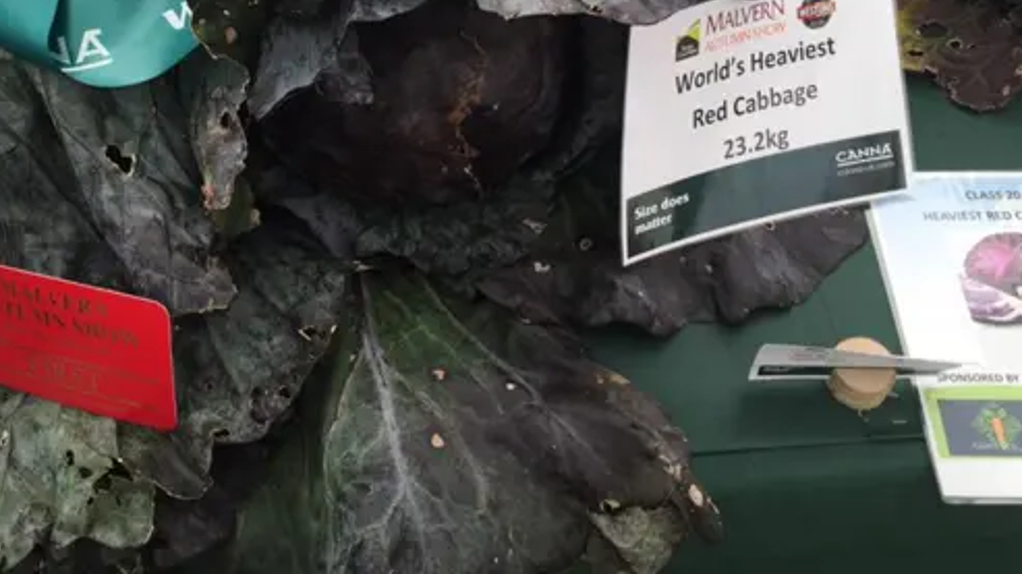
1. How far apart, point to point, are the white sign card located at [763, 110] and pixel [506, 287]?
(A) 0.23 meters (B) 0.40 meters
A
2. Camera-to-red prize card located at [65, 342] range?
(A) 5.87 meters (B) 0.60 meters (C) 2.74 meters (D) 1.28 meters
D
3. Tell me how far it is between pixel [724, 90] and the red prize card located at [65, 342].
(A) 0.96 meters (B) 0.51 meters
B
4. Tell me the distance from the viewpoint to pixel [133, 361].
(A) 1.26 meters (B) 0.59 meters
A
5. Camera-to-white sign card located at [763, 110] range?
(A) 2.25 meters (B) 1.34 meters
B
